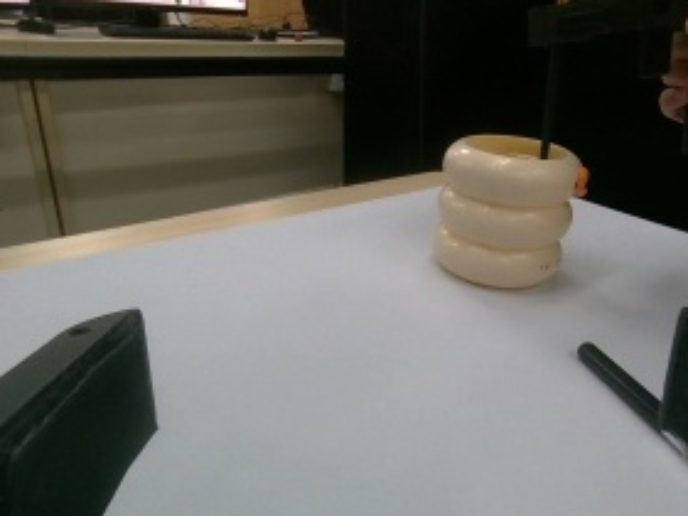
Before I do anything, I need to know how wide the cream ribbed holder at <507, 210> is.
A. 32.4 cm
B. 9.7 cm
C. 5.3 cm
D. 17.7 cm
B. 9.7 cm
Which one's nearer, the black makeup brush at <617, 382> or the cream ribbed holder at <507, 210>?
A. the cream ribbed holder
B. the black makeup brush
B. the black makeup brush
